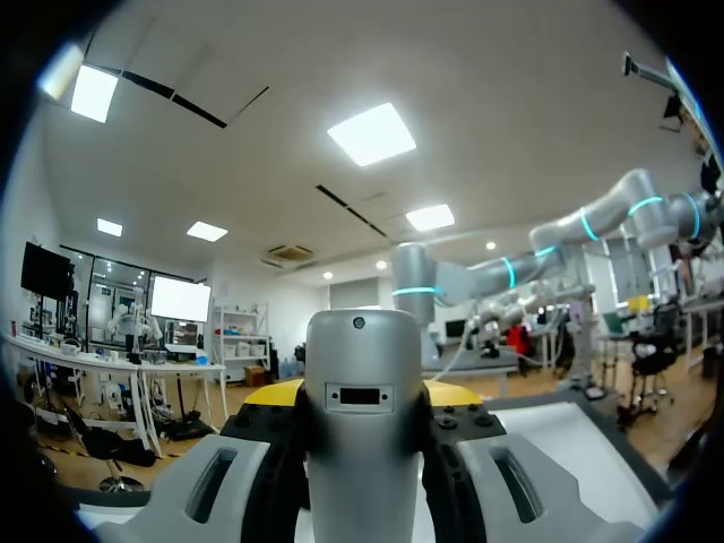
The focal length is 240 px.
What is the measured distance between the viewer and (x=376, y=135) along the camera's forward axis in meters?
1.763

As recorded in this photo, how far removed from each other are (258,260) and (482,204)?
14.175ft

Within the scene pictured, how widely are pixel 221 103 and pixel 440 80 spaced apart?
5.530 ft

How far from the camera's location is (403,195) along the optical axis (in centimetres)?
285.0

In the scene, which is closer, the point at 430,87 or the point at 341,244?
the point at 430,87

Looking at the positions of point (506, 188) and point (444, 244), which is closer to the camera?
point (506, 188)

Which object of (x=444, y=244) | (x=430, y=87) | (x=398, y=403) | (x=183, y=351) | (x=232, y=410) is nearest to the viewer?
(x=398, y=403)

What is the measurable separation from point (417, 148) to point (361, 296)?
4.071 m

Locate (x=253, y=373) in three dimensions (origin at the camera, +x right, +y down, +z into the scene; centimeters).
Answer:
(-213.5, 176.7, 390.6)

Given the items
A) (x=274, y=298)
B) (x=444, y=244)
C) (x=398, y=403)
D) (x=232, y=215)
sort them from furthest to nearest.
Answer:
(x=274, y=298), (x=444, y=244), (x=232, y=215), (x=398, y=403)

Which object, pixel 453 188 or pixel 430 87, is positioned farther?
pixel 453 188

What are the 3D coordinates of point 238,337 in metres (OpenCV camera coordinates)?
(-2.471, 1.103, 4.016)

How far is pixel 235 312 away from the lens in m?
4.132

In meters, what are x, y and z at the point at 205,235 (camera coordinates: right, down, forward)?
(-2.684, -0.731, 3.267)

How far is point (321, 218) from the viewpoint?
10.936ft

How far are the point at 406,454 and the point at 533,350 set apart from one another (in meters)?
4.740

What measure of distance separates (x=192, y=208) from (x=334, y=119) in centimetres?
227.9

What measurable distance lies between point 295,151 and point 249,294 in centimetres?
372.7

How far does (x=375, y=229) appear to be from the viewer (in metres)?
3.754

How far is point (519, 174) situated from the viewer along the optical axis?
226.9 centimetres

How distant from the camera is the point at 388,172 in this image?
241.4 cm

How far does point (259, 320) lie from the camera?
4.843 metres

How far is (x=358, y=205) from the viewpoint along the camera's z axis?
119.99 inches
